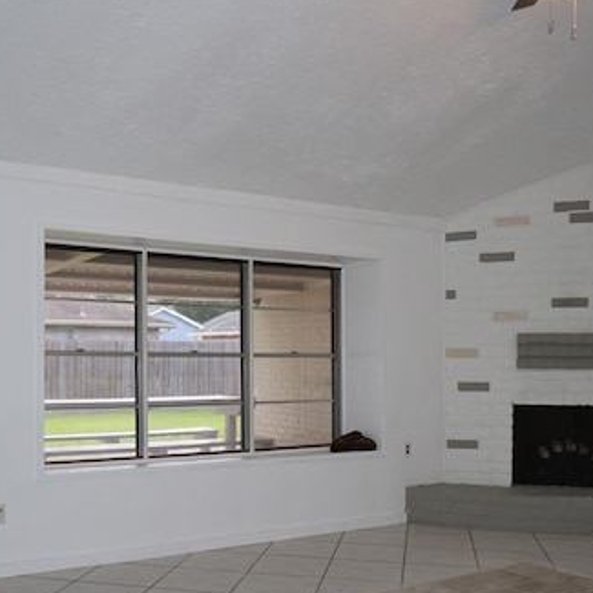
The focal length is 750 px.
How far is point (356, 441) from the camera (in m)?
5.77
